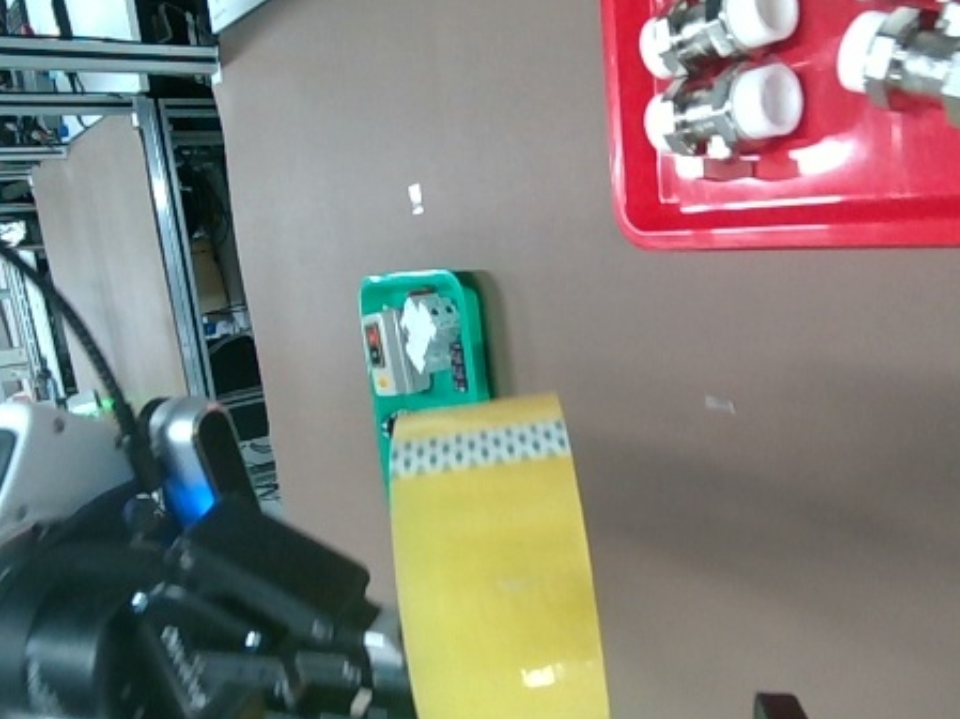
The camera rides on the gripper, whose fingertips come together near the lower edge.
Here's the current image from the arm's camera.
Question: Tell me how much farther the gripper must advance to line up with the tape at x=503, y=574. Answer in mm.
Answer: about 53 mm

